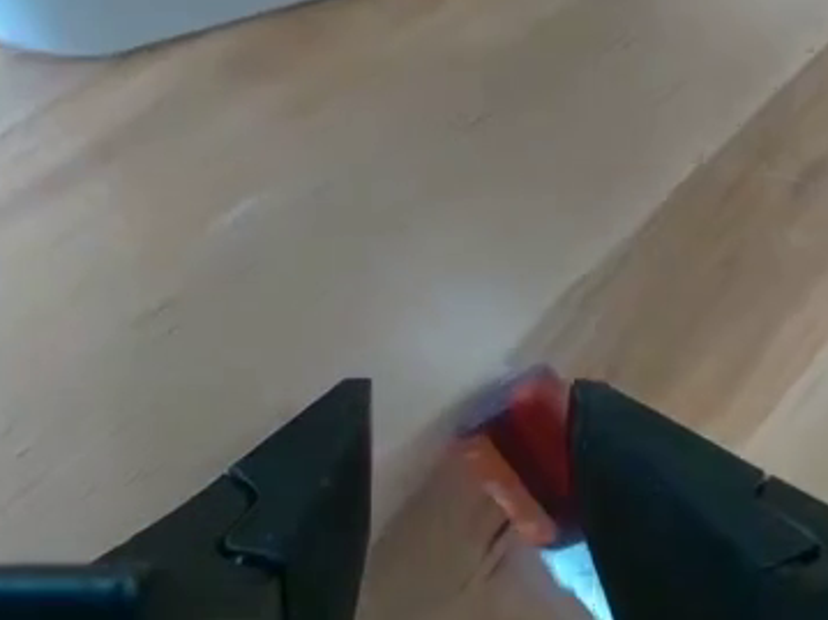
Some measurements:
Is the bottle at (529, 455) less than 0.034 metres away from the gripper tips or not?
yes
